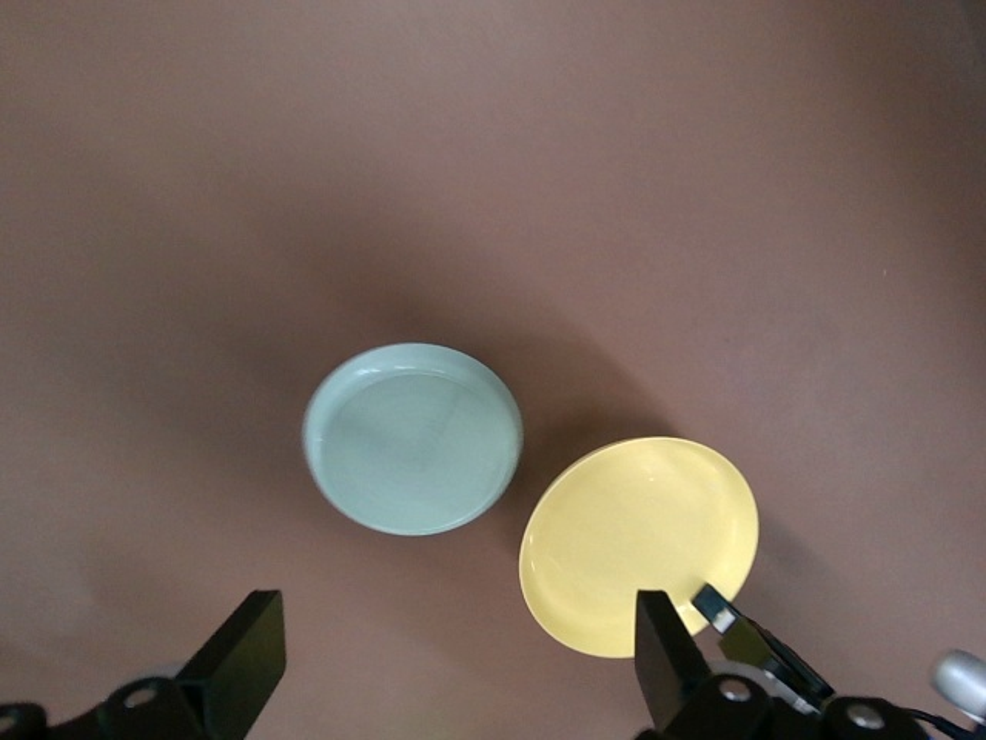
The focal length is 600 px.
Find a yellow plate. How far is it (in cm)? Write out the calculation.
Location: (655, 512)
Opposite edges: (521, 584), (753, 505)
Size in pixels = √((753 - 521)² + (584 - 505)²) = 245 px
Real size ≈ 20.8 cm
Distance = focal length × real size / size in pixels = 600 × 20.8 / 245 = 50.9 cm
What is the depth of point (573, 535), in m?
0.523
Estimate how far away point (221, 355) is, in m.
0.455
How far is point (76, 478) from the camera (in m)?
0.483
